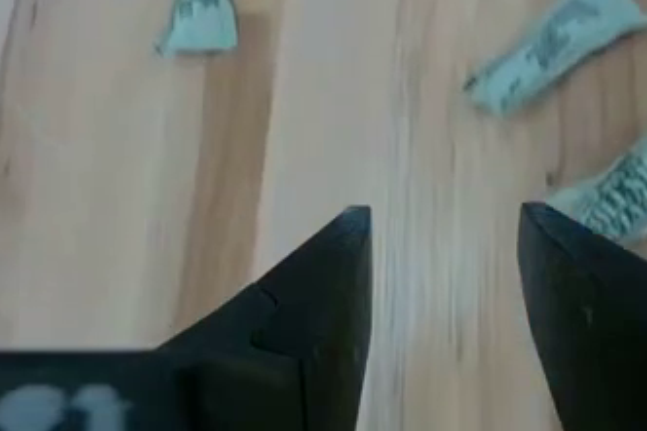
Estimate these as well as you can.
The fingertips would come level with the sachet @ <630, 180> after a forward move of 2.4 inches.
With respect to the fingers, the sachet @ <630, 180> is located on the right.
